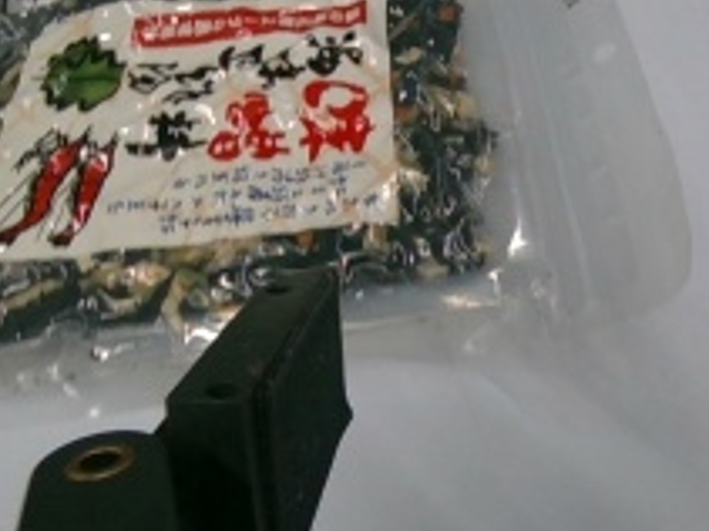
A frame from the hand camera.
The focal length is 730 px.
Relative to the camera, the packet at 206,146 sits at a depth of 0.23 metres.
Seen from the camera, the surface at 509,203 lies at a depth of 0.21 metres.
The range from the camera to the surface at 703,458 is 0.16 metres.
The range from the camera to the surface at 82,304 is 0.21 metres.
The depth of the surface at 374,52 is 0.24 metres.
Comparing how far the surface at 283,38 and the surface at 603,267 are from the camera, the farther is the surface at 283,38.
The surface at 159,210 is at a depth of 0.22 metres.
